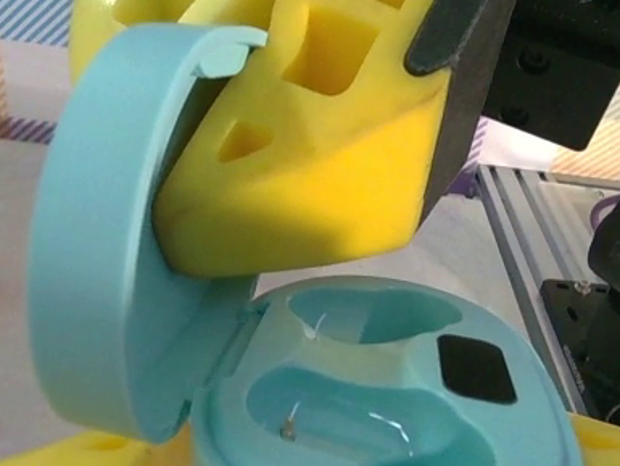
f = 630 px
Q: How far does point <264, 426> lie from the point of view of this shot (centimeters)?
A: Point <264, 426> sits about 6.8 centimeters away.
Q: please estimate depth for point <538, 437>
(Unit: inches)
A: Approximately 2.5 inches.
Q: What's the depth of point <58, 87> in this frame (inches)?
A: That's 27.2 inches.
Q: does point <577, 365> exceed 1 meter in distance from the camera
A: No
